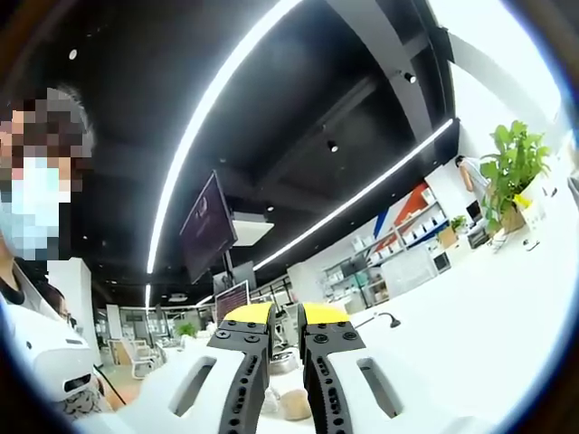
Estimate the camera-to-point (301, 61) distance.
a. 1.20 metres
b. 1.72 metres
b
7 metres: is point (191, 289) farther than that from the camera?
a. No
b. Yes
a
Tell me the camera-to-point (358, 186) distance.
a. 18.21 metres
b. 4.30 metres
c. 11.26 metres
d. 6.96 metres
b
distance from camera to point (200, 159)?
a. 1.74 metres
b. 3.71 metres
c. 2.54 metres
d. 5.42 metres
c
